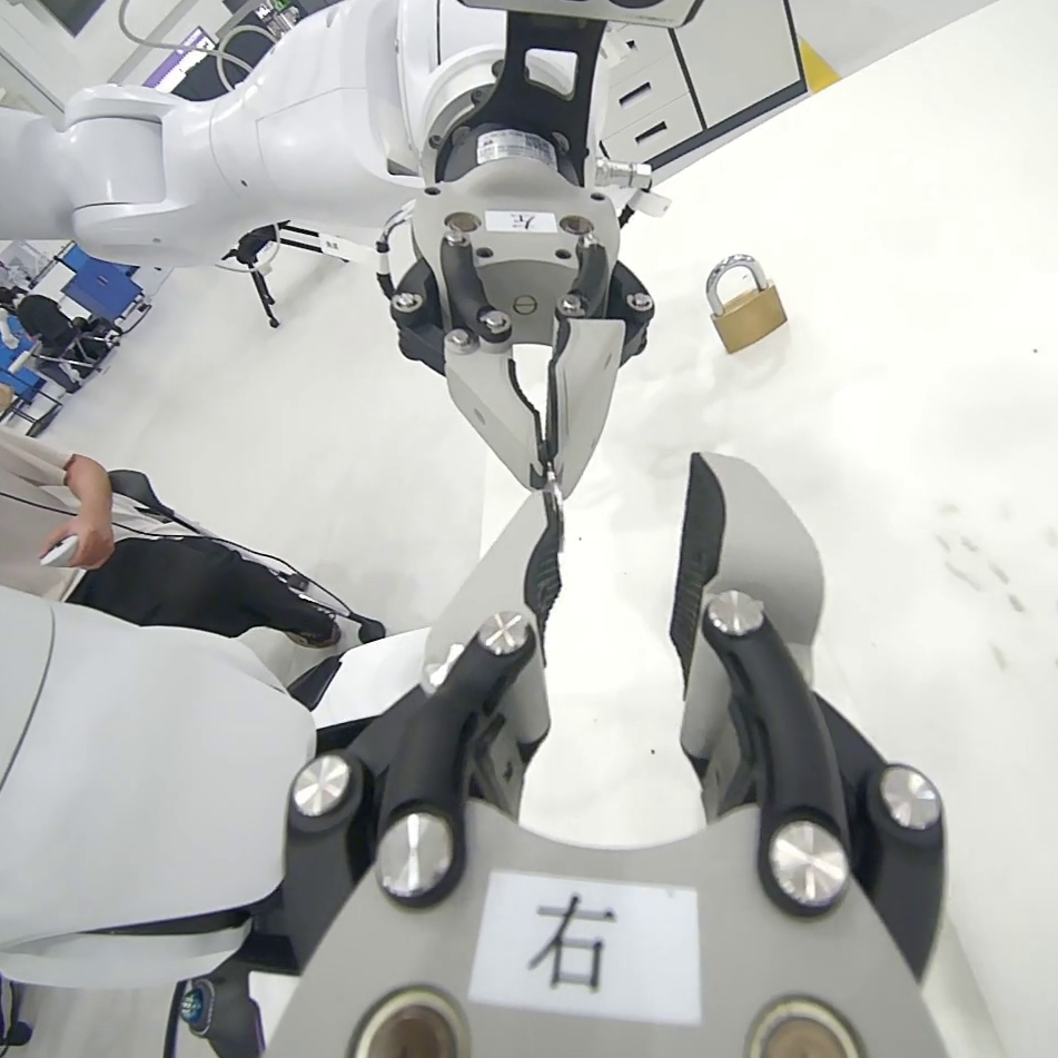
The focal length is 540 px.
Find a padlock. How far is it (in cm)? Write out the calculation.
Position in the image: (749, 316)
Edges: (712, 314), (771, 284)
Size in the image = √((771 - 712)² + (314 - 284)²) = 66 px
Physical size ≈ 4.1 cm
Distance = focal length × physical size / size in the image = 540 × 4.1 / 66 = 33.5 cm
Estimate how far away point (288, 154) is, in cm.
27.9
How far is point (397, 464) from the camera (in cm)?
202.4
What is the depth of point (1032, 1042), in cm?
14.9
